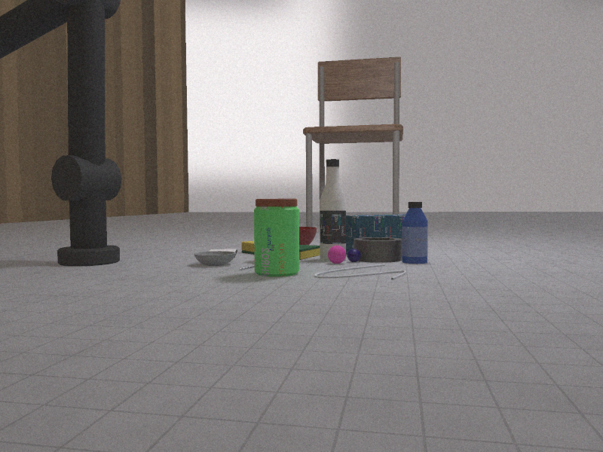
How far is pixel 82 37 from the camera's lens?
1.065m

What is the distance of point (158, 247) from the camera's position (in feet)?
4.900

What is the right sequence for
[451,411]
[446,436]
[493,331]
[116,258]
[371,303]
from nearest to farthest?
[446,436], [451,411], [493,331], [371,303], [116,258]

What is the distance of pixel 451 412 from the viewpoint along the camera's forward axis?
32.8cm

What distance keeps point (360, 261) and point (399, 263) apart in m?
0.087

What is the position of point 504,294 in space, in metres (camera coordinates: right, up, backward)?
(0.297, -0.100, -0.732)

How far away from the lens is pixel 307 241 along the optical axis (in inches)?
53.71

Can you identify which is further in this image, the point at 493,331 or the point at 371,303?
the point at 371,303

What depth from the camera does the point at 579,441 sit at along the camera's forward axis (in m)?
0.288

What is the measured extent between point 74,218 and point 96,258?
0.101 meters

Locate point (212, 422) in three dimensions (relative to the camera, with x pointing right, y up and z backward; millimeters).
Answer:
(-56, -124, -314)

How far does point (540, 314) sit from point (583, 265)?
52.9cm

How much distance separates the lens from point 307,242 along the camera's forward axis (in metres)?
1.367

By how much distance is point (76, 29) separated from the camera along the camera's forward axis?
1064 mm

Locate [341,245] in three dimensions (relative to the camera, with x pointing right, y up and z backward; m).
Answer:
(0.091, -0.043, -1.129)

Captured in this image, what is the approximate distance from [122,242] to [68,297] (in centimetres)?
97.5

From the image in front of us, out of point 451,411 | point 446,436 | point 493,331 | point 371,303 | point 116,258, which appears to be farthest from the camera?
point 116,258

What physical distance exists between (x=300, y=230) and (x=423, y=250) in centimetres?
36.9

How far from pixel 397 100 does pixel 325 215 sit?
1.552 meters

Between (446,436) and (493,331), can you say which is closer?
(446,436)

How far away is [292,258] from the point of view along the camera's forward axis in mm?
913

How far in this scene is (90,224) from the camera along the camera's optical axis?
109.5 centimetres

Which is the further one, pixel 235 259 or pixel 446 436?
pixel 235 259
